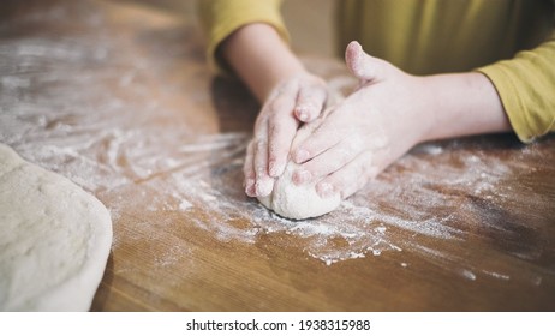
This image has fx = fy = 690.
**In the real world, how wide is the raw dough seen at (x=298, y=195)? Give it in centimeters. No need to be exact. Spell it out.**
Eight centimetres.

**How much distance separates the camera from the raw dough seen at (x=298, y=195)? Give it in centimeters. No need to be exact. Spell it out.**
Sixty centimetres.

